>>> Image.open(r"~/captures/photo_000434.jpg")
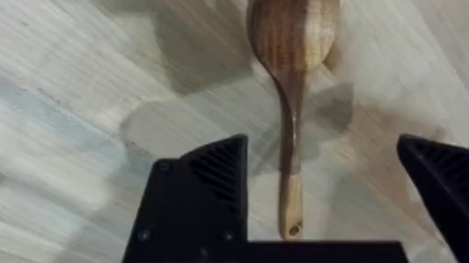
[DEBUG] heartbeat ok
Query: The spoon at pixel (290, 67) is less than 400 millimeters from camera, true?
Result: yep
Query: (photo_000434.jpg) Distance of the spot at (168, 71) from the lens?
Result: The camera is 229 millimeters from the spot at (168, 71).
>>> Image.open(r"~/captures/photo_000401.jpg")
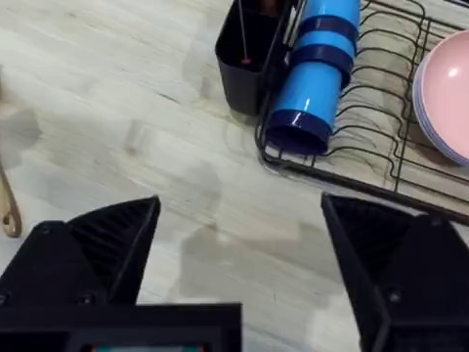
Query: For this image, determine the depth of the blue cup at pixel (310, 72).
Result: Depth: 396 millimeters.
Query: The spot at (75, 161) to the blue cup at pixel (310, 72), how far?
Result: Straight line: 303 millimeters.
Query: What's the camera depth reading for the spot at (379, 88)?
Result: About 488 millimeters.
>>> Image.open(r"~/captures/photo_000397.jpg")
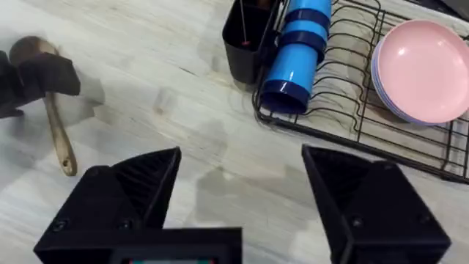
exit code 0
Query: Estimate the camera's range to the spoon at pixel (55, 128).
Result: I'd say 426 millimeters.
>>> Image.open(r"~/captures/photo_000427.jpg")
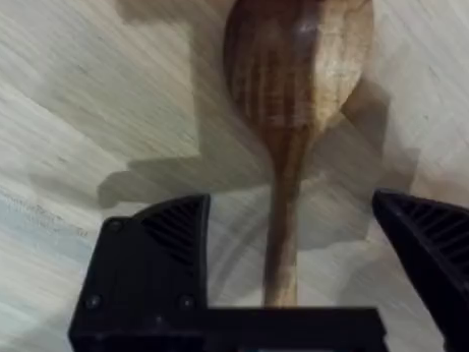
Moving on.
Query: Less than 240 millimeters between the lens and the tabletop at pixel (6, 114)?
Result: yep
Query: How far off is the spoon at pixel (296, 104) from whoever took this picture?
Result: Approximately 186 millimeters.
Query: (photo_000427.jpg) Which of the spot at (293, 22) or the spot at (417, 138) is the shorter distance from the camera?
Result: Closer: the spot at (293, 22)
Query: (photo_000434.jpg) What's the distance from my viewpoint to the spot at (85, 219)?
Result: Close to 248 millimeters.
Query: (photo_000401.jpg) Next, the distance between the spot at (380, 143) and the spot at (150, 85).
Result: That's roughly 315 millimeters.
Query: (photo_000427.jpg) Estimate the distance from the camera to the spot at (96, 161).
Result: About 179 millimeters.
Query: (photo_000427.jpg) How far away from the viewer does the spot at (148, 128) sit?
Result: Approximately 180 millimeters.
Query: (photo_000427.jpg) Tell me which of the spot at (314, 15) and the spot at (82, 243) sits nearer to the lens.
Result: The spot at (314, 15), I think.
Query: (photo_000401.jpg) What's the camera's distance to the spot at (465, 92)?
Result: That's 461 millimeters.
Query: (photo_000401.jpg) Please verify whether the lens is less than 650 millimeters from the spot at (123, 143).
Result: yep
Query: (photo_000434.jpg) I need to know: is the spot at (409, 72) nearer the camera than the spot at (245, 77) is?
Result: nope
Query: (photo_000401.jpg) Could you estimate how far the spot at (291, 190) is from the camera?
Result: The depth is 457 millimeters.
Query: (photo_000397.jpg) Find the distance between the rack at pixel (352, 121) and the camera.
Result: That's 471 millimeters.
